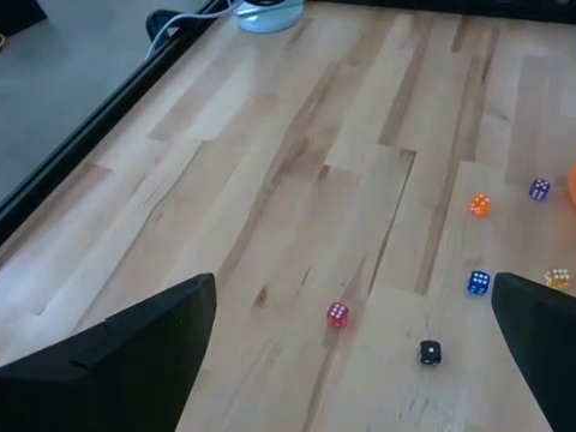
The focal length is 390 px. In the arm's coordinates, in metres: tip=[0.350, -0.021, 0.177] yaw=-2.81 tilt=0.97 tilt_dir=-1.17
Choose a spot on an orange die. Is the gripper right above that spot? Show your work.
Orange die: pixel (479, 203)
Going straight down, the gripper lands at: (362, 409)
Error right in the image ≈ 0.113 m
Error up in the image ≈ 0.164 m
Image right, in the arm's axes = (cos(yaw), sin(yaw)) = (cos(-2.81), sin(-2.81)) = (-0.946, -0.326)
Image up, in the arm's axes = (-sin(yaw), cos(yaw)) = (0.326, -0.946)
Move = error right · image right + error up · image up = 0.113 · (-0.946, -0.326) + 0.164 · (0.326, -0.946) = (-0.053, -0.192) m
Goal = tip + move = (0.350, -0.021) + (-0.053, -0.192) = (0.297, -0.213) m
Distance to move = √((-0.053)² + (-0.192)²) = 0.199 m
Lined up (within 0.02 m)? 0.199 ≥ 0.02, so no
